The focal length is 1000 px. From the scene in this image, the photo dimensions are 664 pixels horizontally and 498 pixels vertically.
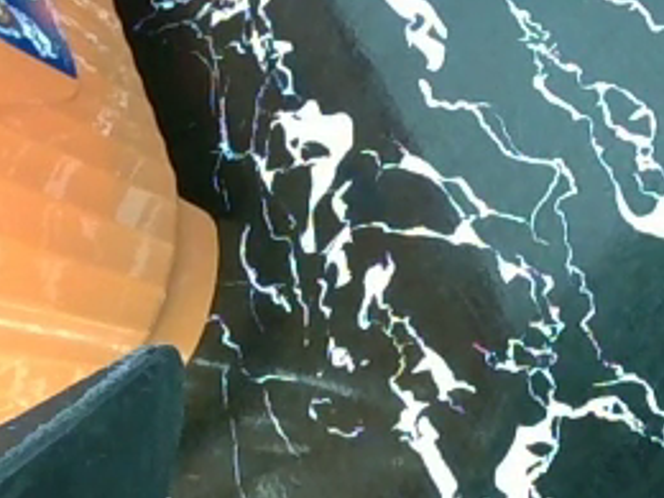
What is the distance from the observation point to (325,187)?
1.132 ft

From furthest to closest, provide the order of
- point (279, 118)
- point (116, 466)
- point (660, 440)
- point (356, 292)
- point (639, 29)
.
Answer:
point (279, 118) → point (356, 292) → point (639, 29) → point (660, 440) → point (116, 466)

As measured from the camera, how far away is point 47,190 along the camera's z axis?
0.988ft

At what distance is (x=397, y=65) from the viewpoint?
1.116 feet

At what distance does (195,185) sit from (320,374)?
0.102 m

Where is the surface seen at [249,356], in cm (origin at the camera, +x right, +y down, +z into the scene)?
(-2.7, 3.6, 34.7)

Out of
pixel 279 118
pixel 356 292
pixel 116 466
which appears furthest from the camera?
pixel 279 118

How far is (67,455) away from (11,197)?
0.190m

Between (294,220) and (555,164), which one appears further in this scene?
(294,220)

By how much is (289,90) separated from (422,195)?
0.258 ft

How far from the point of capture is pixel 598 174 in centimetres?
27.9

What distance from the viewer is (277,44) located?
0.381 metres

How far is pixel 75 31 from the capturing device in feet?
1.185

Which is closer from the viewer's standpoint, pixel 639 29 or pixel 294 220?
pixel 639 29

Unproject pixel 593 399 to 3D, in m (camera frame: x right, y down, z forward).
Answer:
(0.070, 0.041, 0.263)

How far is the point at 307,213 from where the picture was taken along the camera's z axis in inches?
13.68

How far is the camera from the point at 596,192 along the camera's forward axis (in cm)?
27.8

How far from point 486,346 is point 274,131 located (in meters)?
0.126

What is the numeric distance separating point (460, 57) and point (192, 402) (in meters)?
0.150

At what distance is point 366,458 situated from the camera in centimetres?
30.5

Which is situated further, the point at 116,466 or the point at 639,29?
the point at 639,29

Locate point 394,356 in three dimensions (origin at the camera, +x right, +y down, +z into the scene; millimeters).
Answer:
(20, 33, 308)

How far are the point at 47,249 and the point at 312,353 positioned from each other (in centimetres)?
8.7
